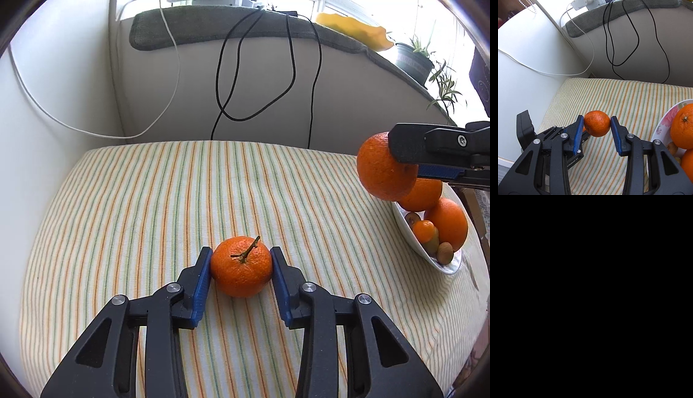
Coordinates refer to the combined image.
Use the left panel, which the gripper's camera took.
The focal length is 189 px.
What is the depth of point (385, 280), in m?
0.122
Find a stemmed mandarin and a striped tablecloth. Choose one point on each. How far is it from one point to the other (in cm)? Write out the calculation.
Stemmed mandarin: pixel (242, 267), depth ≈ 9.4 cm
Striped tablecloth: pixel (183, 199), depth ≈ 15.6 cm
Gap in the image plane ≈ 6.2 cm
Depth gap = 15.6 - 9.4 = 6.2 cm
Total distance = √(gap in the image plane² + depth gap²) = √(6.2² + 6.2²) = 8.8 cm
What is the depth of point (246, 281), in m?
0.093
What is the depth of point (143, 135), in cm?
33.4
